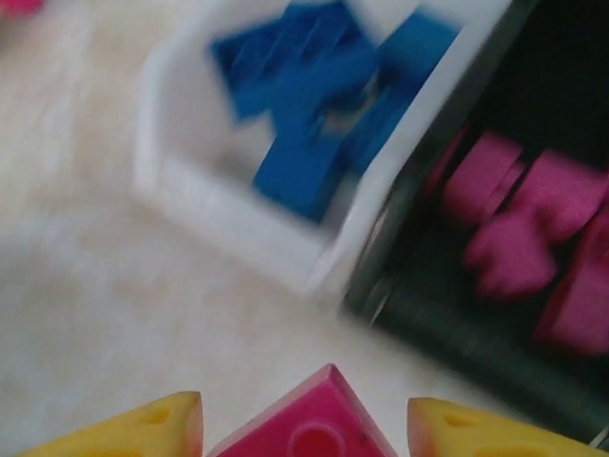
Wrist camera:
With fingers that open to 20 mm, is the blue brick at (311, 54) too wide for the gripper to close around it? Reply YES or NO.
YES
In the wrist camera image, does the black tray at (584, 52) need to be moved right or left to be at the blue brick at (311, 54)?
Left
